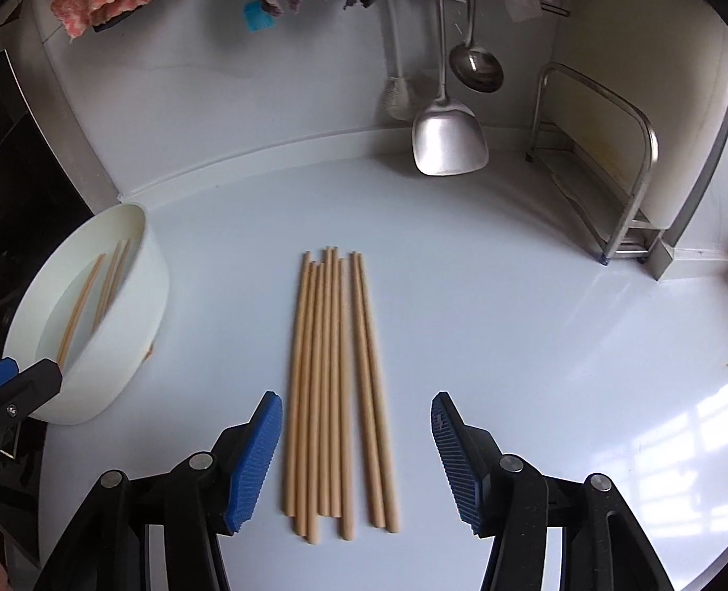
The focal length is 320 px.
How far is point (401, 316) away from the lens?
0.871 feet

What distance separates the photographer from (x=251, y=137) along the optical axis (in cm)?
40.6

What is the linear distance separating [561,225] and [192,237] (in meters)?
0.456

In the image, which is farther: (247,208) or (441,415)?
(247,208)

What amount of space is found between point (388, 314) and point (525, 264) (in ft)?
0.485

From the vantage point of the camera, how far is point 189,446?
0.691 feet

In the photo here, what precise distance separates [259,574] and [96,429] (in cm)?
22.4

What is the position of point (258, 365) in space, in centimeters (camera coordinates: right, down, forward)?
(-8.8, 5.7, 25.2)

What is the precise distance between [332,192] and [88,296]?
0.354m

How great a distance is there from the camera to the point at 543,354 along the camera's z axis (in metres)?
0.229

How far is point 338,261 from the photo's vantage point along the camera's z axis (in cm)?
30.6

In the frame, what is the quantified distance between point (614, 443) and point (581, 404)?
46mm

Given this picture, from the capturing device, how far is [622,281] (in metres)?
0.263

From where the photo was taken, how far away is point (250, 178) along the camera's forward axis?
439 mm

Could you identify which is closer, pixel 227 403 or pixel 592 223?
pixel 227 403

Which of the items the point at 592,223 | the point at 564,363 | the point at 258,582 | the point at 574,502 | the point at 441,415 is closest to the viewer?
the point at 574,502

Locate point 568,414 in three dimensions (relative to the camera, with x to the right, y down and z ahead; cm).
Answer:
(15.9, 8.7, 19.7)

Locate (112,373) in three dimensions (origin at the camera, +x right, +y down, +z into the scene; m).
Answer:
(-0.226, 0.064, 0.216)

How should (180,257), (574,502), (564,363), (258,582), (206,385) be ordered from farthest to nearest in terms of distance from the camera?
(180,257) > (206,385) > (564,363) > (258,582) > (574,502)

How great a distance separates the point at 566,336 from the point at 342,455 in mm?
209

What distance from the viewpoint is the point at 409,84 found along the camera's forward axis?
35.0 centimetres

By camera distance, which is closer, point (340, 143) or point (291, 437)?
point (291, 437)

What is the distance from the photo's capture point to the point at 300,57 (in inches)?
12.64
